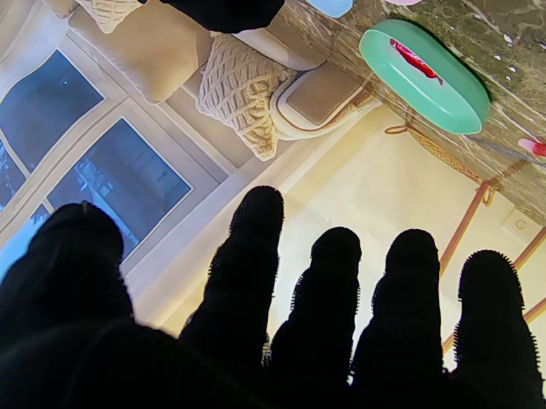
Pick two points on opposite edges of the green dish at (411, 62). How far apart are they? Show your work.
Real span ≈ 12.2 cm
Edge pixels: (374, 27), (482, 127)
Span in pixels = √((482 - 374)² + (127 - 27)²) = 147 px
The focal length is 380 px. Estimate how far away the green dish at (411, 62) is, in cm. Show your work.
Distance = focal length · real span / span in pixels = 380 · 12.2 / 147 = 31.5 cm
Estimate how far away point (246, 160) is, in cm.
65.6
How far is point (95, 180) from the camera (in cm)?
72.0
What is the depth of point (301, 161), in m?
0.611
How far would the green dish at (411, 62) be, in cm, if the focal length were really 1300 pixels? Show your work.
Distance = focal length · real span / span in pixels = 1300 · 12.2 / 147 = 107.9 cm
